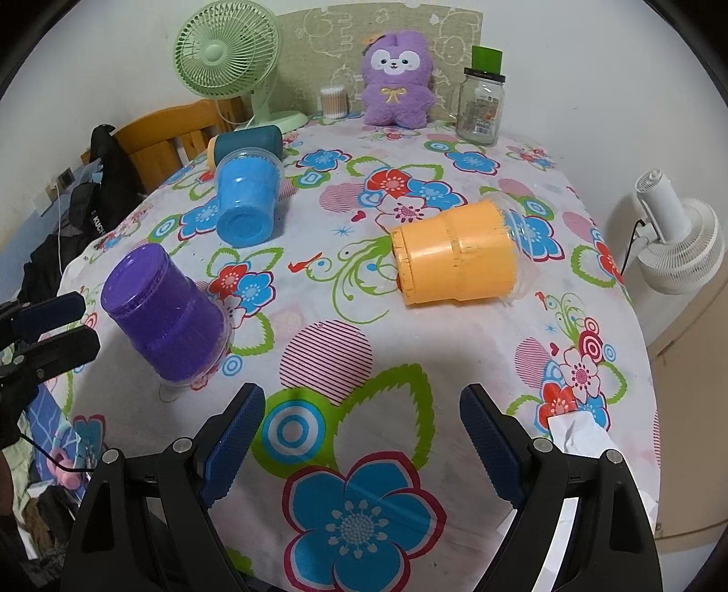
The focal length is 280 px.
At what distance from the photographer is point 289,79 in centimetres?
46.9

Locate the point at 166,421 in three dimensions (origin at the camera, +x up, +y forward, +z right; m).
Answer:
(-0.075, 0.147, -0.135)

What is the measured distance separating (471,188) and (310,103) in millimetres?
482

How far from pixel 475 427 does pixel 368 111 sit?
54.5 centimetres

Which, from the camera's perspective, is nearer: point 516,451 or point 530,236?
point 516,451

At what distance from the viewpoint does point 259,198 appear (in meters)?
0.215

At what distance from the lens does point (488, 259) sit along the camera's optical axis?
0.487ft

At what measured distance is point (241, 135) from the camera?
320mm

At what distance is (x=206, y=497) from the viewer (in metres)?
0.057

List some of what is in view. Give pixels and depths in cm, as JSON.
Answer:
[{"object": "teal cup", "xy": [253, 140], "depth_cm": 32.0}, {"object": "blue cup", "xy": [245, 200], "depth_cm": 20.8}]

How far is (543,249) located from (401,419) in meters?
0.214

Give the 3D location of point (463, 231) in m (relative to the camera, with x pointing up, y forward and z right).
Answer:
(0.047, 0.151, 0.059)

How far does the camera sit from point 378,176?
311 mm

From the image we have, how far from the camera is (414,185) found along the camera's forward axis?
0.975 ft

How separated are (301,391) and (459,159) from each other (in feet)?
1.239

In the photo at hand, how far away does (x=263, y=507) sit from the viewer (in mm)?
119

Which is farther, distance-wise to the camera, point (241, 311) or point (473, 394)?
point (241, 311)

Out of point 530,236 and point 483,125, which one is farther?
point 483,125
